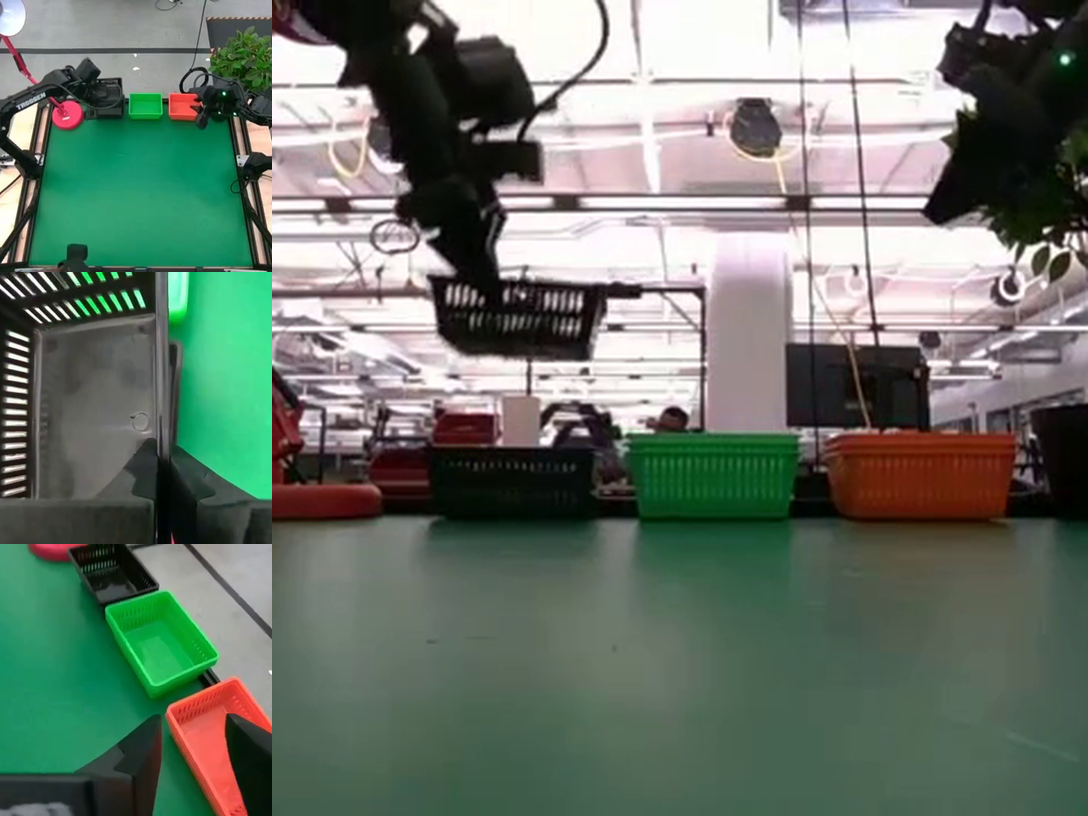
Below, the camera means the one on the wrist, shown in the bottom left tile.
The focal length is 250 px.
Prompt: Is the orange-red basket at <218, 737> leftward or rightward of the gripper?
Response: I'm going with right.

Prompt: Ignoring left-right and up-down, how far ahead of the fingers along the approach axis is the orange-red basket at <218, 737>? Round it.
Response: Approximately 20 cm.

